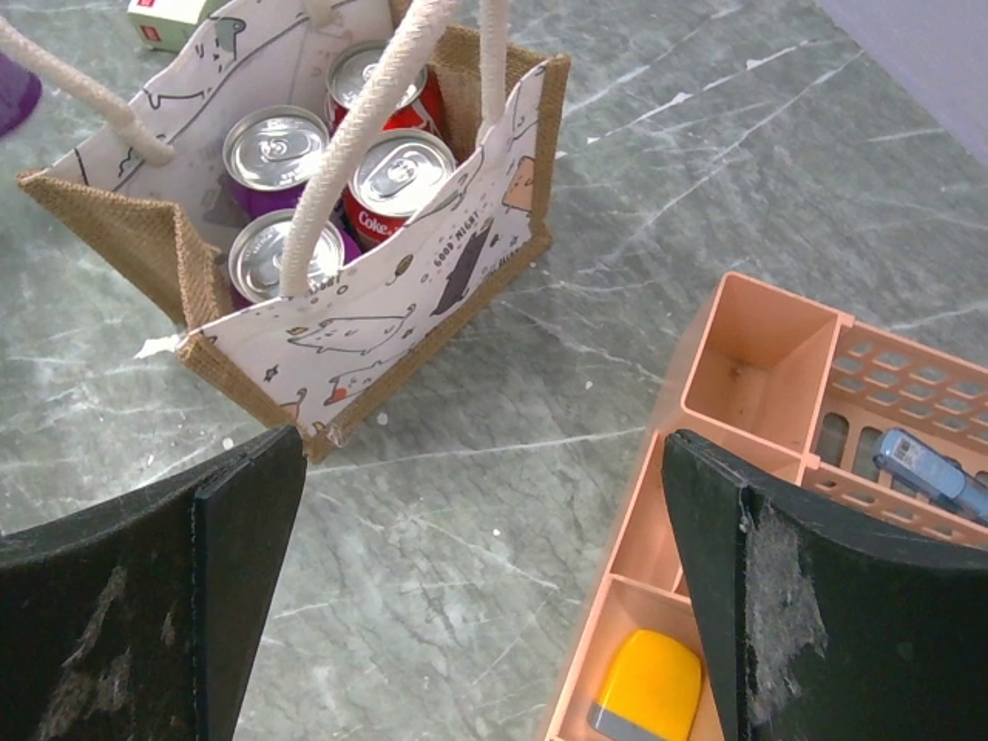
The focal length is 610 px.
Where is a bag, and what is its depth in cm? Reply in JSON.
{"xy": [311, 358], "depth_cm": 28.7}
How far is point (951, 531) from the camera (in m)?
0.288
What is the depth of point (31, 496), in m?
0.357
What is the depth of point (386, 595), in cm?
34.1
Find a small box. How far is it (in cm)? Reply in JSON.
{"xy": [165, 31], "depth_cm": 46.1}
